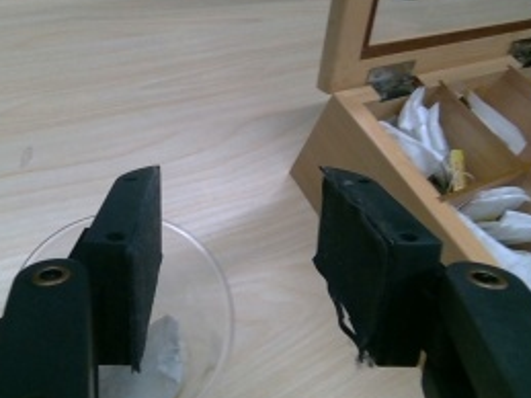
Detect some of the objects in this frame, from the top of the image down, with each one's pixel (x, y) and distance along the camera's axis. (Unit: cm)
- white tea bag: [413, 115]; 25.5 cm
- white tea bag: [509, 134]; 28.2 cm
- white tea bag: [439, 142]; 23.8 cm
- white tea bag: [429, 163]; 23.4 cm
- white tea bag: [488, 204]; 23.4 cm

